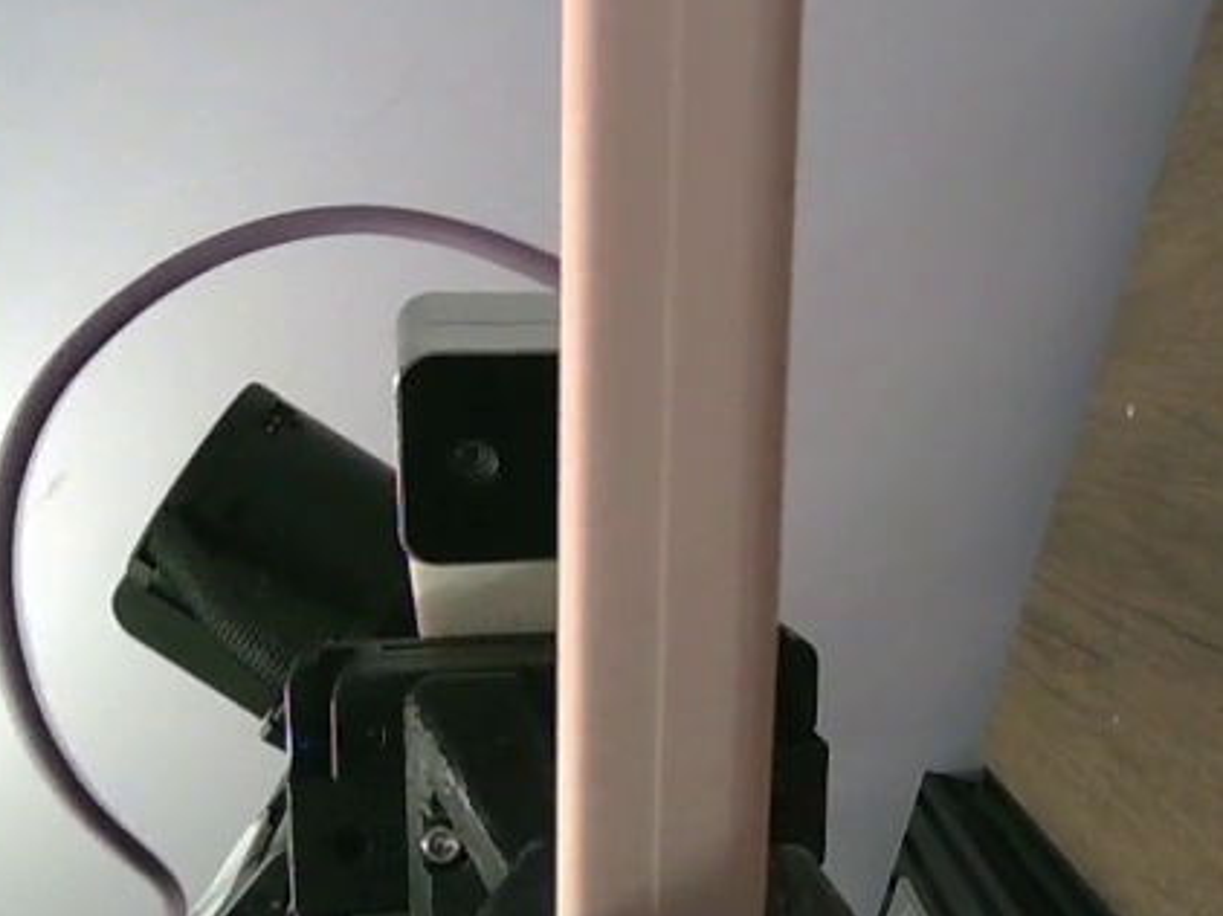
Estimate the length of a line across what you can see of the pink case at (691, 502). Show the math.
Physical size ≈ 1.2 cm
Opposite edges: (560, 501), (777, 504)
Size in pixels = √((777 - 560)² + (504 - 501)²) = 217 px
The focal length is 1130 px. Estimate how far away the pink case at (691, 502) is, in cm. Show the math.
Distance from the camera = focal length · physical size / size in pixels = 1130 · 1.2 / 217 = 6.2 cm
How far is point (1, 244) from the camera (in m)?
0.626
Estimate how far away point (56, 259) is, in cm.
62.9
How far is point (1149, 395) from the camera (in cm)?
54.3
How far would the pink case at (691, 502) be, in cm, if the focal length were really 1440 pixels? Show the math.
Distance from the camera = focal length · physical size / size in pixels = 1440 · 1.2 / 217 = 8.0 cm
